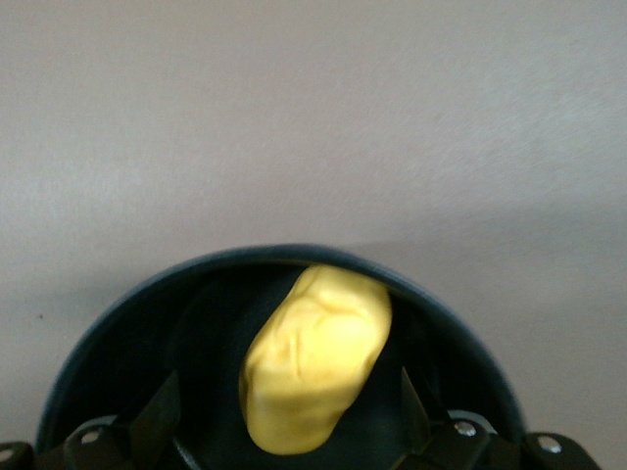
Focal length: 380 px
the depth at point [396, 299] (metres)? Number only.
0.195

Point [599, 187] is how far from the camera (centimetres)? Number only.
19.9

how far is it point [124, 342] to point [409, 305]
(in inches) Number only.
5.3

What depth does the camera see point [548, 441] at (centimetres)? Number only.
9.5

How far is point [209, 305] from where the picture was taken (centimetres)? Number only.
20.4

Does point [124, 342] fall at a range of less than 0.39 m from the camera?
Yes.

